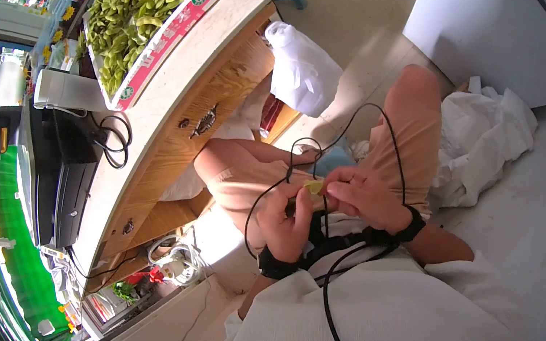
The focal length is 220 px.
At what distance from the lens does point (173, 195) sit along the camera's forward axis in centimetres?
98.7

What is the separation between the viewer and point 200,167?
0.584 meters

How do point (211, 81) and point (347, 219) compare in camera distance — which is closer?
point (211, 81)

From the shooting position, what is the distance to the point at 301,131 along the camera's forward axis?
1073 millimetres

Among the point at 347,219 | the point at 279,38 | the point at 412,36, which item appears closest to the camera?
the point at 279,38

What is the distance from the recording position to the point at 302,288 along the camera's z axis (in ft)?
0.979

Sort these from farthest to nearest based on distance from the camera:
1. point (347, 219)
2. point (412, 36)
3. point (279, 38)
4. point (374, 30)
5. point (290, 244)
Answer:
point (374, 30)
point (412, 36)
point (347, 219)
point (279, 38)
point (290, 244)

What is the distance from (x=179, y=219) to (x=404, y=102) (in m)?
1.099

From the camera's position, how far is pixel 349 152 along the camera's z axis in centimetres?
89.8

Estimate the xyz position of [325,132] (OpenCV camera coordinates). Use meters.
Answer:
(0.253, -0.181, 1.033)

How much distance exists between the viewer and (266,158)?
1.996 feet

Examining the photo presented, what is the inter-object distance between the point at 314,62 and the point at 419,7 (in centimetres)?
63.9

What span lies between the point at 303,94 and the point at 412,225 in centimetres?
41.5

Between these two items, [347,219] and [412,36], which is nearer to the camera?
[347,219]

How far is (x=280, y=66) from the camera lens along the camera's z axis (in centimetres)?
43.3

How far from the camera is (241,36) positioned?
0.303 m

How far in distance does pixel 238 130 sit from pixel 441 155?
2.709 feet

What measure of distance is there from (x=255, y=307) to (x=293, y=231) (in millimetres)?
124

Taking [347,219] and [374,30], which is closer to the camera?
[347,219]

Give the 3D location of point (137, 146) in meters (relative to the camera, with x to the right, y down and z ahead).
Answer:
(-0.251, -0.041, 0.354)

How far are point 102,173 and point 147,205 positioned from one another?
20.1cm

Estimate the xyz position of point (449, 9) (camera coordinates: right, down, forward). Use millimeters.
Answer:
(629, -551, 429)

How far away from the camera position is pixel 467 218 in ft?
1.575
